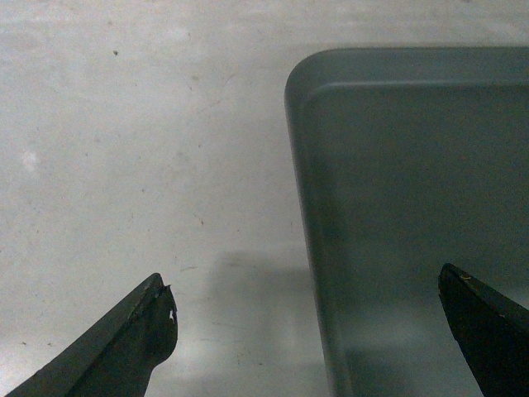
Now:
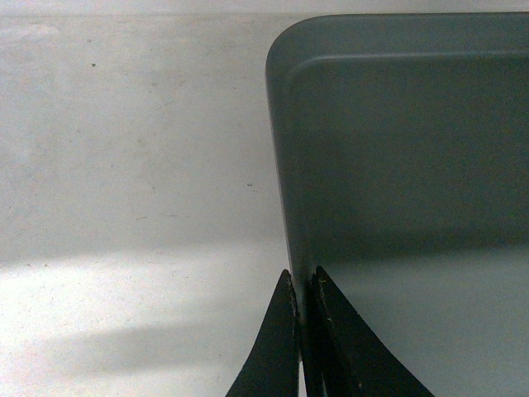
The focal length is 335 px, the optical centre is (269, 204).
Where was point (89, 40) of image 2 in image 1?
[110, 22]
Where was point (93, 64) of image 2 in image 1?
[116, 52]
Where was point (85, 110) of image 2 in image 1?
[106, 112]
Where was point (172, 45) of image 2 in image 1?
[214, 29]
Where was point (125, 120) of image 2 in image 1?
[159, 125]
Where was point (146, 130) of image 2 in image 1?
[188, 139]
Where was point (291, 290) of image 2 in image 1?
on the gripper
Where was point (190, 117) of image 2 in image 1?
[245, 122]
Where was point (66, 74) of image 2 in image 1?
[81, 65]
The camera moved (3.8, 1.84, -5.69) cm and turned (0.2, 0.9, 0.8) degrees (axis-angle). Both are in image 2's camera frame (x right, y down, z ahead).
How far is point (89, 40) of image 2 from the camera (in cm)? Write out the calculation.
In image 1: (110, 22)
Lens distortion: small
Corrected for the turn = (110, 22) rotated by (-0.2, -0.9, -0.8) degrees = (101, 24)
Shift in y = 24 - 40 = -16 px
Pixels from centre = 24 - 204 = -180 px
Depth = (focal length * move down - pixels from centre * move ahead) / shift = (335 * 1.84 - (-180) * (-5.69)) / (-16) = (616.4 - 1024.2) / (-16) = -407.8 / (-16) = 25.5 cm
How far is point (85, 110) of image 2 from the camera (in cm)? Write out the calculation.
In image 1: (106, 112)
Lens distortion: small
Corrected for the turn = (106, 112) rotated by (-0.2, -0.9, -0.8) degrees = (98, 115)
Shift in x = 98 - 85 = 13 px
Pixels from centre = 98 - 269 = -171 px
Depth = (focal length * move right - pixels from centre * move ahead) / shift = (335 * 3.8 - (-171) * (-5.69)) / 13 = (1273 - 972.99) / 13 = 300.01 / 13 = 23.1 cm
